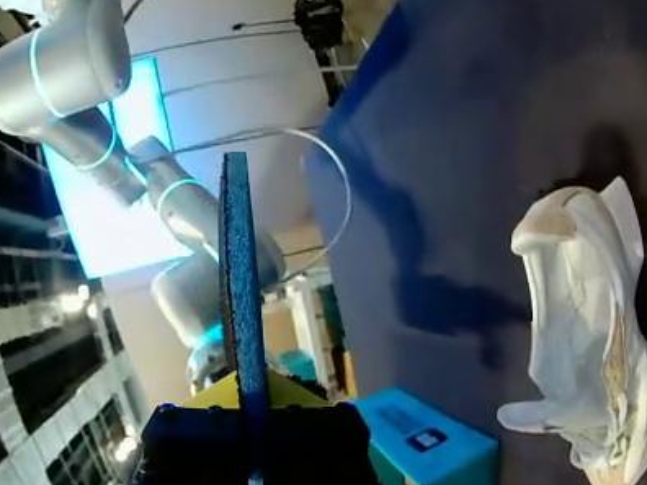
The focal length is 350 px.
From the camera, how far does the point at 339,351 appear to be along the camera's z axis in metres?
1.964

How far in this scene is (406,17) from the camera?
0.405 meters

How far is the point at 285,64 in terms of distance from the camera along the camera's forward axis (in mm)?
2185

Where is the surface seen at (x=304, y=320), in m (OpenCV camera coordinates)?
(-0.095, 0.424, 1.840)

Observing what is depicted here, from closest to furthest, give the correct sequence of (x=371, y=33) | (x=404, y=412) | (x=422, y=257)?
(x=422, y=257)
(x=404, y=412)
(x=371, y=33)

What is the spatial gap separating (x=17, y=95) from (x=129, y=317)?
2.139 metres

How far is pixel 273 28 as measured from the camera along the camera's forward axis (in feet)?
6.996

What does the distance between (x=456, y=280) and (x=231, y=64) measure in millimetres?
2183

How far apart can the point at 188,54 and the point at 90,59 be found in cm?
212.5

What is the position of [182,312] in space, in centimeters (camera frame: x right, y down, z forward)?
(-17.6, 9.0, 40.3)

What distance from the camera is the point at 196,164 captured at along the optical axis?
6.658 feet

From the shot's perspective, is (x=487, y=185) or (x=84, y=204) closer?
(x=487, y=185)

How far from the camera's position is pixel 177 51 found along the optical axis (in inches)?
76.15

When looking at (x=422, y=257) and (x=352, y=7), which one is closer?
(x=422, y=257)

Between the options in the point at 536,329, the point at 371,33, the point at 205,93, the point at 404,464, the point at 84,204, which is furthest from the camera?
the point at 205,93

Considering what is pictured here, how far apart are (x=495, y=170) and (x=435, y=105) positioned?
128mm

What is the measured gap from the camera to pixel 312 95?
2.267 meters

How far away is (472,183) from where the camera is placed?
1.314 ft

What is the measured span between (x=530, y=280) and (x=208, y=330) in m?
0.371

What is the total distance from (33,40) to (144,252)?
60.48 inches

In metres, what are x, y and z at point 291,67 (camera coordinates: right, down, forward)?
(-0.183, -1.224, 2.202)

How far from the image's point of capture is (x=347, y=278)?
0.922 m

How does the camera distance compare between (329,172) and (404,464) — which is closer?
(404,464)
